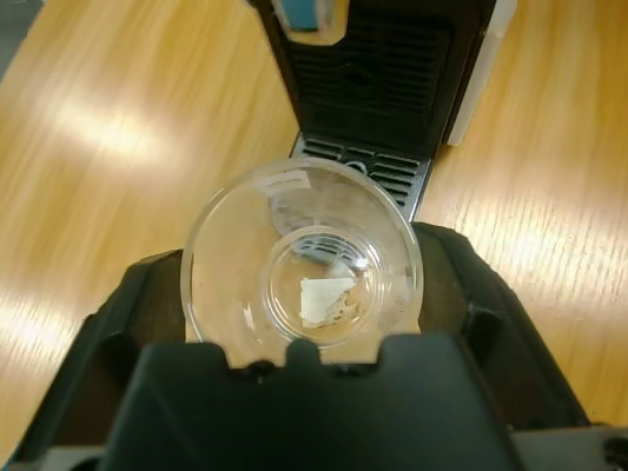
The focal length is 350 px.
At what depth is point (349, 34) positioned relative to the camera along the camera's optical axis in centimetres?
14.4

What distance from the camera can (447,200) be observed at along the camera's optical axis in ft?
0.737

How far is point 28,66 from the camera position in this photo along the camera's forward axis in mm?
336

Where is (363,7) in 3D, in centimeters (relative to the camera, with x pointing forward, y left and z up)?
(13.1, -1.7, 8.0)

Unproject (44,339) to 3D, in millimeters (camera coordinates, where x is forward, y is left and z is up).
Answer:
(247, 202, -78)

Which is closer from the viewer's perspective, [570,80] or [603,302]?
[603,302]

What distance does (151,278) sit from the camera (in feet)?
0.310

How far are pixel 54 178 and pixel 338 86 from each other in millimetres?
258

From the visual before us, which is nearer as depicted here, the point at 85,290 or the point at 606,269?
the point at 606,269

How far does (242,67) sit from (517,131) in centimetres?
20.3

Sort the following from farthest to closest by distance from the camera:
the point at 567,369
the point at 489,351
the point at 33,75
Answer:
the point at 33,75 > the point at 567,369 > the point at 489,351

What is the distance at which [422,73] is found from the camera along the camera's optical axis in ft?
0.493

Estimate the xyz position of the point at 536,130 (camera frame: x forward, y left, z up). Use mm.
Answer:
(228, -137, 64)

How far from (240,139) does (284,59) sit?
10.6 centimetres

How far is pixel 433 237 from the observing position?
0.101 m

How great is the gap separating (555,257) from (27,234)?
380 mm

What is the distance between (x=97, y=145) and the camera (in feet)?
0.955

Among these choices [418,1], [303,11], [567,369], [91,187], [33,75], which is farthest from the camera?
[33,75]

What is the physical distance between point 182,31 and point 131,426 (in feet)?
1.127

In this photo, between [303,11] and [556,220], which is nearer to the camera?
[303,11]

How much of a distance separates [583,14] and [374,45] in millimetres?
197

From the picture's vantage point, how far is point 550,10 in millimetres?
251

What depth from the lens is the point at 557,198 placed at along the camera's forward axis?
0.701 ft
